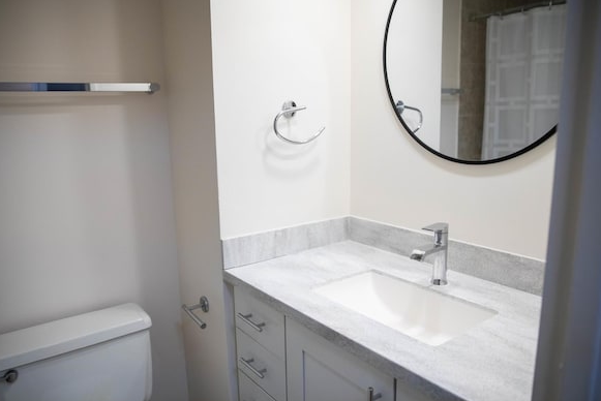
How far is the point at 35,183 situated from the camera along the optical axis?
153 cm

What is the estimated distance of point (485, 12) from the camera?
1.27 metres

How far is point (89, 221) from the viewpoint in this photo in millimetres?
1646

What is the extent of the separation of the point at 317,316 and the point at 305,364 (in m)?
0.18

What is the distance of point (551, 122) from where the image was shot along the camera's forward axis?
3.74ft

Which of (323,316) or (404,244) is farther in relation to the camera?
(404,244)

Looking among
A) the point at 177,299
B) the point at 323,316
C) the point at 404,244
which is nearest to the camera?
the point at 323,316

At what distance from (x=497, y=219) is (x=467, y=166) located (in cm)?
18

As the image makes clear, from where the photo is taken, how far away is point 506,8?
1.22 metres

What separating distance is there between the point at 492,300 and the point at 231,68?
3.38ft

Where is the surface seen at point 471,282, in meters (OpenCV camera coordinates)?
(0.51, 0.24, 1.32)

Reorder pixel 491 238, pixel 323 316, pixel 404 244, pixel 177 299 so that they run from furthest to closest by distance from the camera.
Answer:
pixel 177 299 → pixel 404 244 → pixel 491 238 → pixel 323 316

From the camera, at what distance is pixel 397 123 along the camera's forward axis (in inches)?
61.7

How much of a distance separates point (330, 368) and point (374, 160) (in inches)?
32.6

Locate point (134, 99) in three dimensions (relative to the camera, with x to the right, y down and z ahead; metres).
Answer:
(-0.63, -0.39, 1.68)

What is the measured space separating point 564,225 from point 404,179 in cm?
111

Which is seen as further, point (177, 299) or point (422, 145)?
point (177, 299)

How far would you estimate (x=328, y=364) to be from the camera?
111 centimetres

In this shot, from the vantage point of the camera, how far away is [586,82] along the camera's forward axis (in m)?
0.42

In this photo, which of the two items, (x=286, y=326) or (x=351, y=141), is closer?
(x=286, y=326)

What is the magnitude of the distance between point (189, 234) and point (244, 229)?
0.32 m

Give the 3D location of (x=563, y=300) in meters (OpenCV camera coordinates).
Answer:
(0.28, 0.10, 0.47)

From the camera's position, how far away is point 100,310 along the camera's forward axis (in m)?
1.67
